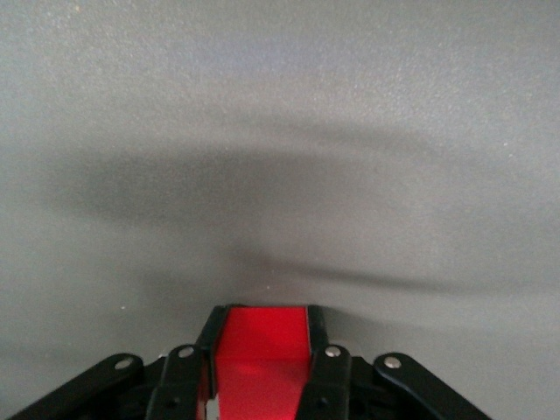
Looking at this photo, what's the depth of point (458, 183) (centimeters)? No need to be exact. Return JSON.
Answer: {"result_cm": 13}
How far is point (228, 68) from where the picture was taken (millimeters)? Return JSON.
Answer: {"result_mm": 132}
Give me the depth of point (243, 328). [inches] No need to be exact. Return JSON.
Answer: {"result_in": 5}
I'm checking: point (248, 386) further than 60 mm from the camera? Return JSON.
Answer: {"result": true}
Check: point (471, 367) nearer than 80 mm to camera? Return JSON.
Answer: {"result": false}
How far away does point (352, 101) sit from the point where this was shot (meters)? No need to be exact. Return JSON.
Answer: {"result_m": 0.13}
